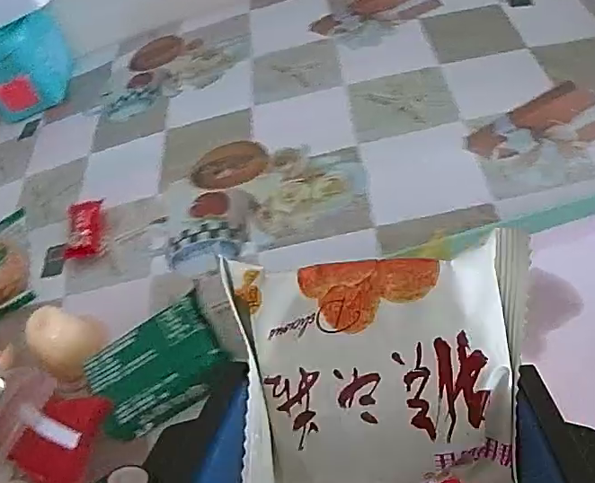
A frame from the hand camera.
Which sits in front relative to the camera, pixel (419, 39) or pixel (550, 264)?
Answer:
pixel (550, 264)
Of the two, pixel (407, 71) and pixel (239, 388), which is closest to the camera?
Answer:
pixel (239, 388)
What is the true 3D distance from pixel (419, 39) to pixel (371, 329)? No need to be exact.
Answer:
0.32 m
does the camera sit more than 0.3 m from pixel (371, 329)
(Y/N)
Answer:
N
